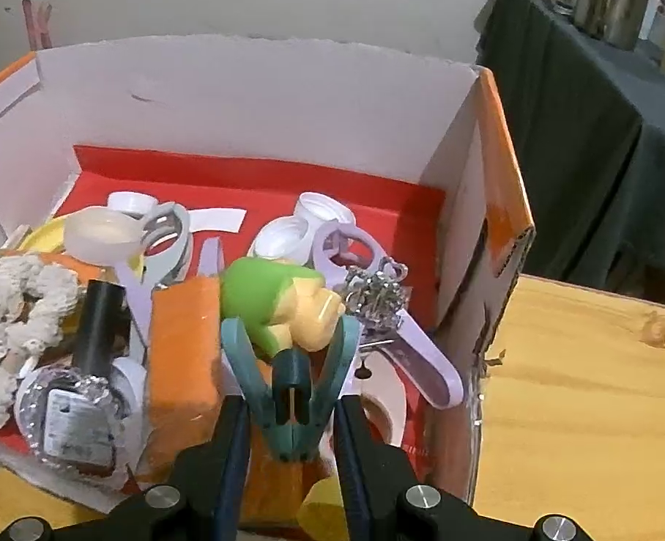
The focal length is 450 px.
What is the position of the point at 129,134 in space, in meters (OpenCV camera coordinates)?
(-0.133, -0.092, 0.270)

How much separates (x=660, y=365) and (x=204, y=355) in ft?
0.885

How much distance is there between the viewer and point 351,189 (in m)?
0.277

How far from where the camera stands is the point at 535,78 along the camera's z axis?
26.24 inches

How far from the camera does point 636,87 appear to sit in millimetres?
424

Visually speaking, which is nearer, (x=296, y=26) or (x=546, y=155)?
(x=546, y=155)

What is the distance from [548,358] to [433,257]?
0.295 ft

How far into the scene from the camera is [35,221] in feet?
0.863

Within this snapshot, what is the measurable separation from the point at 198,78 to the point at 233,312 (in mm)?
156

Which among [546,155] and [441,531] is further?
[546,155]

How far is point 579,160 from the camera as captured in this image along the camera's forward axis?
0.502 metres

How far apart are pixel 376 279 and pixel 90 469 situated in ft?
0.453

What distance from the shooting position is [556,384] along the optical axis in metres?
0.218

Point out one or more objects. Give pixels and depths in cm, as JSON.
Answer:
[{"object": "teal clip", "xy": [290, 396], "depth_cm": 12.0}]

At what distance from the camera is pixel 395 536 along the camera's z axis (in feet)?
0.232

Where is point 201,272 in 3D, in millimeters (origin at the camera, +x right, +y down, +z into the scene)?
(-55, 0, 184)

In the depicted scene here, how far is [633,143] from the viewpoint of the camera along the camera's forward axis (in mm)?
380

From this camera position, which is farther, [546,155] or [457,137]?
[546,155]
